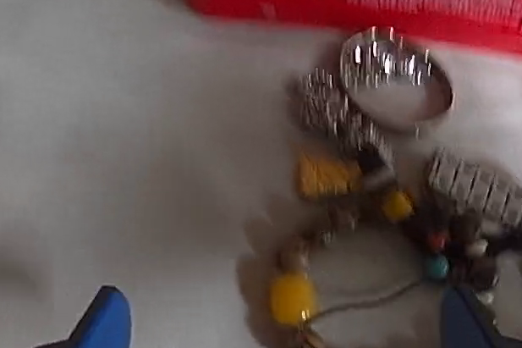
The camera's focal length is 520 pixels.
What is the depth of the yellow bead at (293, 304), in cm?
15.7
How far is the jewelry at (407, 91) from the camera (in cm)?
20.9
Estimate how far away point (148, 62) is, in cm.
18.5
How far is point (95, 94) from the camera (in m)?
0.174
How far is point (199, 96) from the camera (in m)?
0.183
